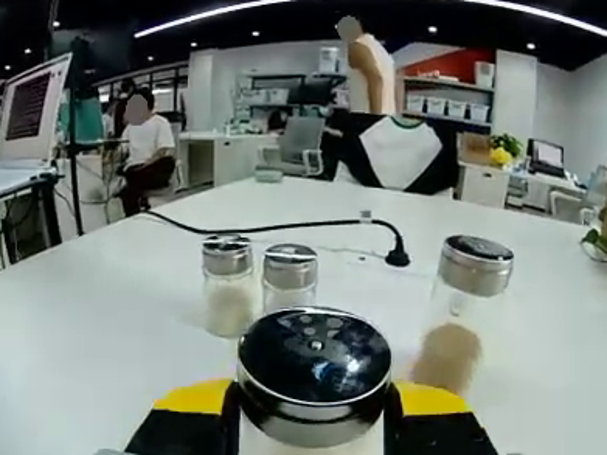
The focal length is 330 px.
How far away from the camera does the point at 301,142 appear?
3181mm

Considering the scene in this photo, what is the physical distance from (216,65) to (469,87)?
4385mm

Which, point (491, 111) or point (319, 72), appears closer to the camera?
point (491, 111)

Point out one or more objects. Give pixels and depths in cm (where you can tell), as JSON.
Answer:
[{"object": "white table", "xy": [67, 362], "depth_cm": 21.7}, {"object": "stand", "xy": [33, 111]}, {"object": "seasoning bottle", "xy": [314, 441], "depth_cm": 8.7}]

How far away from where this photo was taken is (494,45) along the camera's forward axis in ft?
12.075

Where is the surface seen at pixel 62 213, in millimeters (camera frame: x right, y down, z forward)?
(-1433, -95, 1567)

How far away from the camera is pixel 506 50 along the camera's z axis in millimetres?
3575

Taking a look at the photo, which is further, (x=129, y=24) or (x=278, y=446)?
(x=129, y=24)

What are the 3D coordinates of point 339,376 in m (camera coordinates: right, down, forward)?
(0.011, 0.046, 0.093)

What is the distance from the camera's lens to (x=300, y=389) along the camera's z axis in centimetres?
8.8

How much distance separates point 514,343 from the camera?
0.275m

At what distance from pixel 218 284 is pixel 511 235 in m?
0.661

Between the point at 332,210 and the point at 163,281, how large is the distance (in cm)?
44.5

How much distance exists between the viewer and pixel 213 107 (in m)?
5.699

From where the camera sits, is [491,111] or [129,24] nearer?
[129,24]

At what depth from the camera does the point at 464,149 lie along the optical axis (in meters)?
2.550

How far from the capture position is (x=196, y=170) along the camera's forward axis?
3.823 metres

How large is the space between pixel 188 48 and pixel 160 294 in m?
6.226
